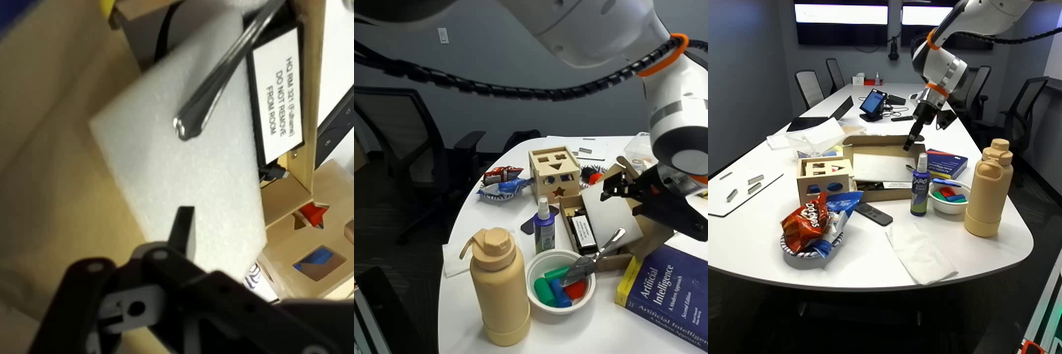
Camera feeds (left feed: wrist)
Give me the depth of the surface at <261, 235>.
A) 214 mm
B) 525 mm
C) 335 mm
C)
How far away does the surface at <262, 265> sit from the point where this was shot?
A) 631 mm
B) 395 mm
B)
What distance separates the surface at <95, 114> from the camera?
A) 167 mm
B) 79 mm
A)
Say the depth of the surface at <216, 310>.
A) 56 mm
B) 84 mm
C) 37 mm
B)
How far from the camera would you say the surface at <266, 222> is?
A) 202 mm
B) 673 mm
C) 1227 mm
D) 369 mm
D)
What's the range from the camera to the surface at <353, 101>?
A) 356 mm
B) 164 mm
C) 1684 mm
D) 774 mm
A)
